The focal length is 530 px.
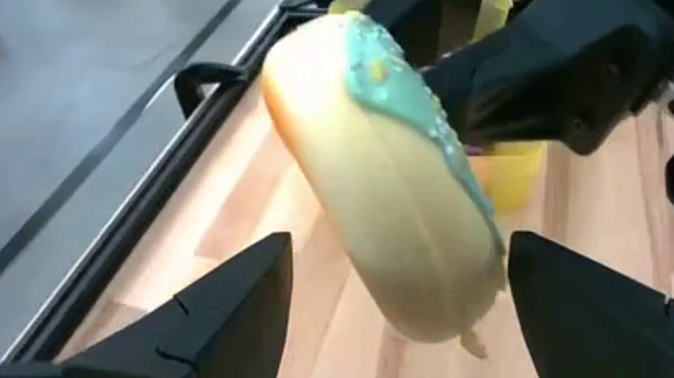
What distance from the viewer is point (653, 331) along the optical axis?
65 mm

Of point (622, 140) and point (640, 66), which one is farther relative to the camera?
point (622, 140)

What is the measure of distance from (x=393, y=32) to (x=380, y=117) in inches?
2.46

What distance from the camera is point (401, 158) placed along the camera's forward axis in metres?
0.09

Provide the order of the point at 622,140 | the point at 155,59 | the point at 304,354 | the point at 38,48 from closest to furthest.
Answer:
1. the point at 304,354
2. the point at 622,140
3. the point at 155,59
4. the point at 38,48

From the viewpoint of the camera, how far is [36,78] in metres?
2.37

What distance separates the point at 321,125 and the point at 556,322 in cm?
5.1

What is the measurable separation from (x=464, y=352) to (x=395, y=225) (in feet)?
0.93

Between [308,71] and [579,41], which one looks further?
[579,41]

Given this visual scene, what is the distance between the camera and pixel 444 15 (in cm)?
15.1

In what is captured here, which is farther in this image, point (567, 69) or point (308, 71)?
point (567, 69)

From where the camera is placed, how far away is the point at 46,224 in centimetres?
173.4

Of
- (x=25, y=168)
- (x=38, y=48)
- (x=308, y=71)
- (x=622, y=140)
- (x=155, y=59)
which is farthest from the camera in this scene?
(x=38, y=48)

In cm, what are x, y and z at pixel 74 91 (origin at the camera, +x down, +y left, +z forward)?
(-41.5, 110.5, 225.3)

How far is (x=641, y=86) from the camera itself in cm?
12.3

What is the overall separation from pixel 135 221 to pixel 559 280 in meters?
0.42

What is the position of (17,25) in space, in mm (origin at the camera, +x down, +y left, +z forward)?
(-848, 1653, 2741)

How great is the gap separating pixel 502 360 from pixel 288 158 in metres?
0.26

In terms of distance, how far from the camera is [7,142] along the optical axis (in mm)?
2075

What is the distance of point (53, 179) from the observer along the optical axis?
6.173ft

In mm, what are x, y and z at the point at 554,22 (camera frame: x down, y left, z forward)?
(-39, -51, 121)

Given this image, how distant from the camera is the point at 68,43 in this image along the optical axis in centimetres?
254.2

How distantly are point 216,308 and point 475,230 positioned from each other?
4.6 centimetres
